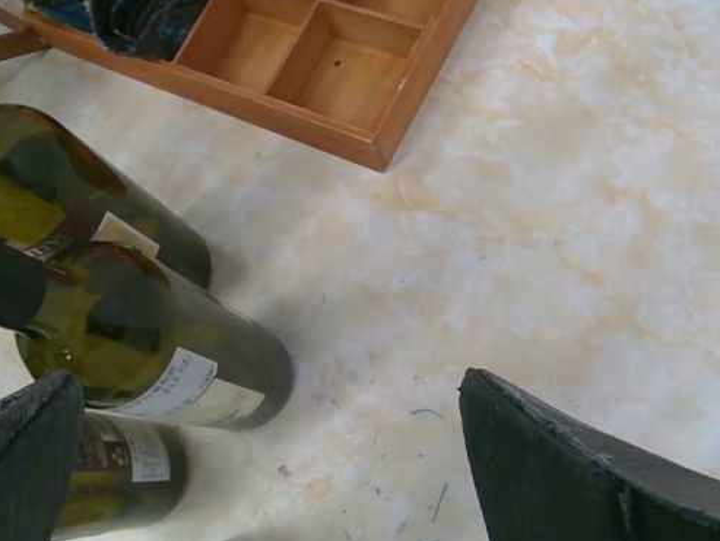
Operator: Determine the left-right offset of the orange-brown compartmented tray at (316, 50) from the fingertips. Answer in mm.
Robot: 25 right
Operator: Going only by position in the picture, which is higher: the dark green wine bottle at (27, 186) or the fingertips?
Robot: the dark green wine bottle at (27, 186)
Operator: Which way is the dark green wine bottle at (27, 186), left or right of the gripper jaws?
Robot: left
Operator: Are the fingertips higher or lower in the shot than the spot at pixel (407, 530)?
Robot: higher
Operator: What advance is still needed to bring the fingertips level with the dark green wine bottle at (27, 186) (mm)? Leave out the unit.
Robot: 157
